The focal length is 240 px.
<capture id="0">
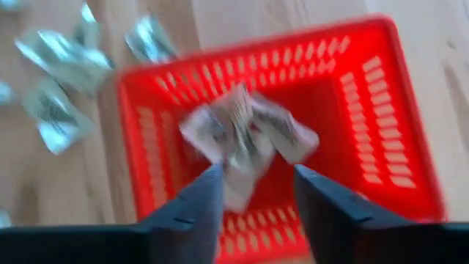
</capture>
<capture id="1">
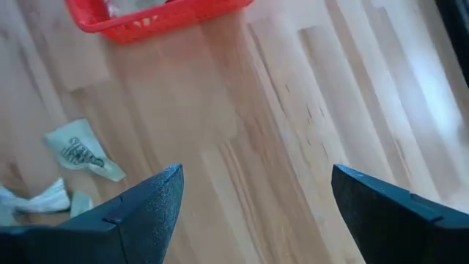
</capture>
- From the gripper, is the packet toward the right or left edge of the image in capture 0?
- Left
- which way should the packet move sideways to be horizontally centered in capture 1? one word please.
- Right
